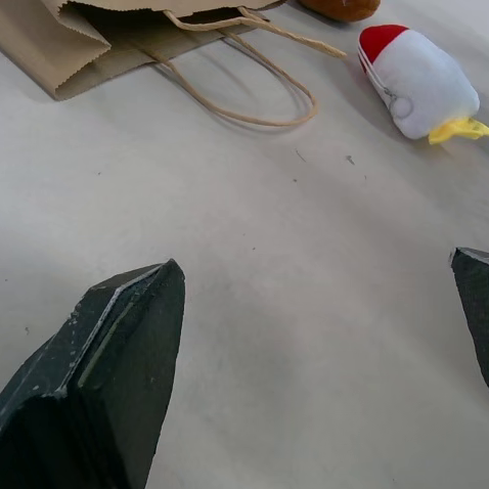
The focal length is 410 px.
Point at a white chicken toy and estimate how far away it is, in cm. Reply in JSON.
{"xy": [425, 89], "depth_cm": 27.9}
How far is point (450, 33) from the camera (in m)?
0.458
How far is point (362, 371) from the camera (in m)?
0.160
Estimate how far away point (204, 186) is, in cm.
18.7
